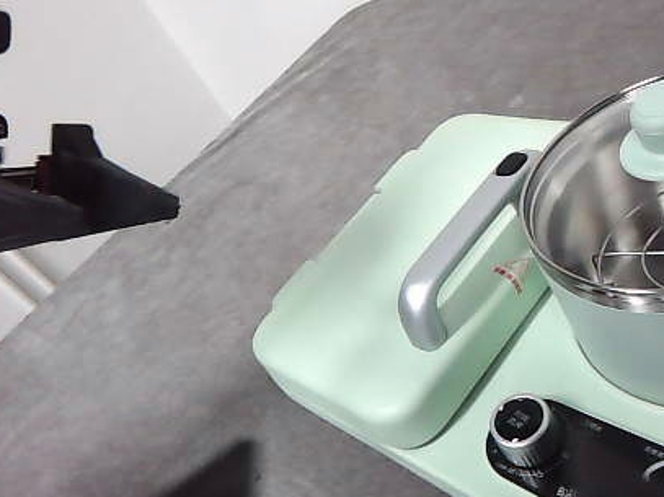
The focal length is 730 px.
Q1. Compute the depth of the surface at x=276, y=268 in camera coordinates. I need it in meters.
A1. approx. 0.721 meters

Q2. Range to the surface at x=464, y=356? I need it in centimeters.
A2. approx. 40.9 centimeters

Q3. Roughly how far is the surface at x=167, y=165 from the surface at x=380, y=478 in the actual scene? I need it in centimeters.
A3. approx. 125.5 centimeters

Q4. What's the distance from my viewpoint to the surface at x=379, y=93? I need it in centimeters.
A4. approx. 87.4 centimeters

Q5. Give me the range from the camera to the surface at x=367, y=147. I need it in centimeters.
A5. approx. 79.9 centimeters

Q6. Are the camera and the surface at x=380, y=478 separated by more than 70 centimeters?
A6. no

